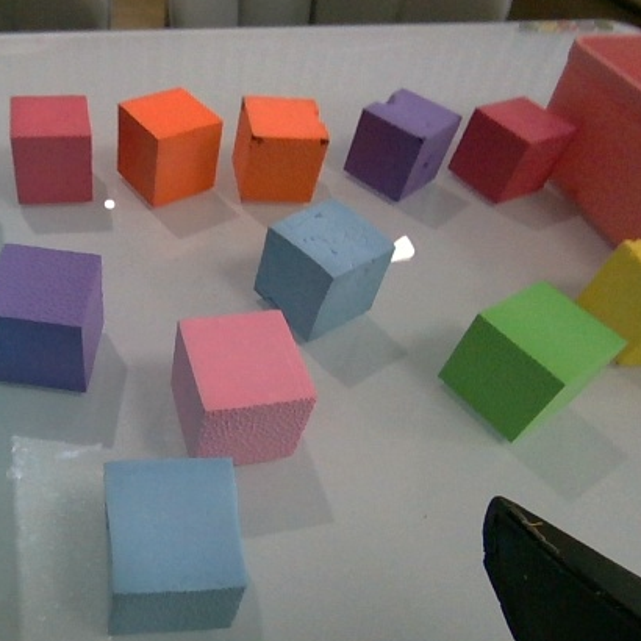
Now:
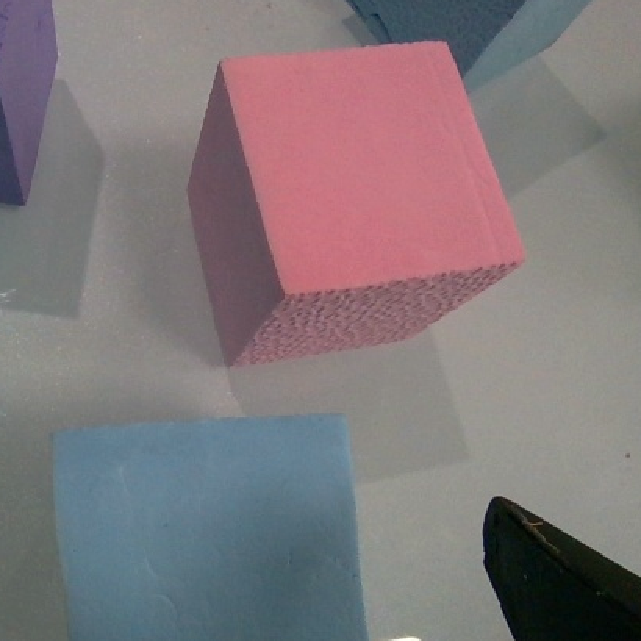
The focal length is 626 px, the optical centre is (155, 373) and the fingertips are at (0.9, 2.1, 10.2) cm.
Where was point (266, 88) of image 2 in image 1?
[198, 331]
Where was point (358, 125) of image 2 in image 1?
[239, 344]
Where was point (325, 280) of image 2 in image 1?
[223, 405]
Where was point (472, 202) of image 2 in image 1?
[291, 373]
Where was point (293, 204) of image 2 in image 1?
[209, 375]
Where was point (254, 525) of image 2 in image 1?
[190, 499]
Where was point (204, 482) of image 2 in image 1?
[169, 482]
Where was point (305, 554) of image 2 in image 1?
[213, 511]
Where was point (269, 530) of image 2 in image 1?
[197, 501]
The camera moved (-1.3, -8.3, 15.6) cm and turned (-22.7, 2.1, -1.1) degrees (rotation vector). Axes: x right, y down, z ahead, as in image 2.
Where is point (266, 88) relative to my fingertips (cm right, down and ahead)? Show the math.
Same point in image 1: (198, 331)
Lens distortion: small
Without the rotation = (198, 331) rotated by (22.7, -2.1, 1.1) degrees = (182, 61)
Disparity in x = 182 - 266 = -84 px
Pixels from centre = 182 - 155 = 27 px
Depth = (focal length × move right - pixels from centre × move ahead) / disparity = (626 × (-1.3) - 27 × 15.6) / (-84) = (-813.8 - 421.2) / (-84) = -1235 / (-84) = 14.7 cm
Right of the camera = (x - centre x) × depth / focal length = (266 - 155) × 14.7 / 626 = 2.6 cm
Down from the camera = (y - centre y) × depth / focal length = (88 - 373) × 14.7 / 626 = -6.7 cm
From the fingertips = (right, down, depth) - fingertips = (2.6, -6.7, 14.7) - (0.9, 2.1, 10.2) = (1.7, -8.8, 4.5) cm
If I closed now, would that point be between the fingertips? no
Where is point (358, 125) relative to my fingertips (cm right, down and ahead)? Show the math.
Same point in image 1: (239, 344)
Lens distortion: small
Without the rotation = (239, 344) rotated by (22.7, -2.1, 1.1) degrees = (226, 79)
Disparity in x = 226 - 358 = -132 px
Pixels from centre = 226 - 155 = 71 px
Depth = (focal length × move right - pixels from centre × move ahead) / disparity = (626 × (-1.3) - 71 × 15.6) / (-132) = (-813.8 - 1107.6) / (-132) = -1921.4 / (-132) = 14.6 cm
Right of the camera = (x - centre x) × depth / focal length = (358 - 155) × 14.6 / 626 = 4.7 cm
Down from the camera = (y - centre y) × depth / focal length = (125 - 373) × 14.6 / 626 = -5.8 cm
From the fingertips = (right, down, depth) - fingertips = (4.7, -5.8, 14.6) - (0.9, 2.1, 10.2) = (3.8, -7.9, 4.4) cm
If I closed now, would that point be between the fingertips? no
